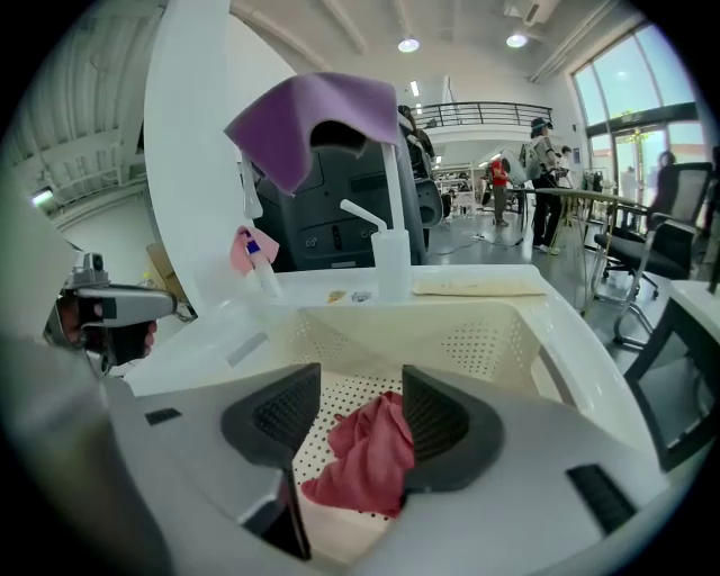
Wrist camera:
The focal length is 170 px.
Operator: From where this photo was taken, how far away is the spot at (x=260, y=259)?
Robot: About 35.3 centimeters
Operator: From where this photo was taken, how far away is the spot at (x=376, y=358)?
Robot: About 28.4 centimeters
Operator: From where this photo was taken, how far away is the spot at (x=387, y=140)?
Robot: About 16.0 centimeters
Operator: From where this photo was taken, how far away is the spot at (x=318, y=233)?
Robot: About 60.2 centimeters
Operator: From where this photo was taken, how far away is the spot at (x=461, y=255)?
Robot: About 179.1 centimeters
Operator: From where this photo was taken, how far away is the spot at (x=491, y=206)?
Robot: About 332.2 centimeters
